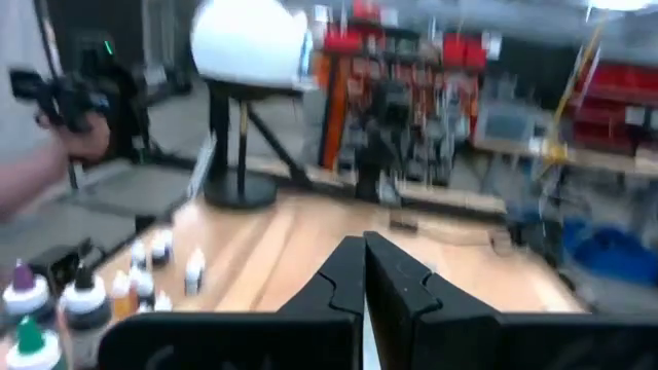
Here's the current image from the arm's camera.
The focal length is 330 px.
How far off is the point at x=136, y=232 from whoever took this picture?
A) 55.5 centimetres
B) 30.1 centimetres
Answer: A
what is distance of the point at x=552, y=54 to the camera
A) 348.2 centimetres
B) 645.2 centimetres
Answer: A
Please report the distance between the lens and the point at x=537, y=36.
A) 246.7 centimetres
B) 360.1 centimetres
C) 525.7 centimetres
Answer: B
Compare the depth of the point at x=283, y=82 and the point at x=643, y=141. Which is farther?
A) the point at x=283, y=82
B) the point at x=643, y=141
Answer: B
